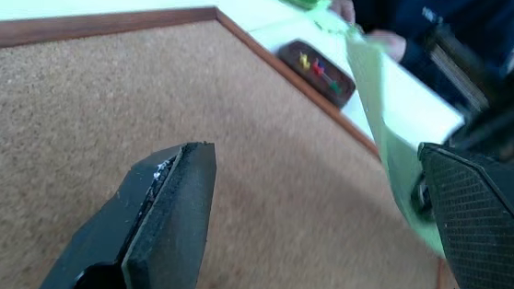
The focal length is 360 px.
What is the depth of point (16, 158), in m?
0.14
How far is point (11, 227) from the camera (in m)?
0.13
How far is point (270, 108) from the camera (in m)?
0.28
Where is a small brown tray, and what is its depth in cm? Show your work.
Location: (303, 59)
Edge pixels: (286, 45), (350, 98)
Apparent size = √((350 - 286)² + (98 - 45)²) = 83 px
Real size ≈ 8.9 cm
Distance = focal length × real size / apparent size = 360 × 8.9 / 83 = 38.6 cm
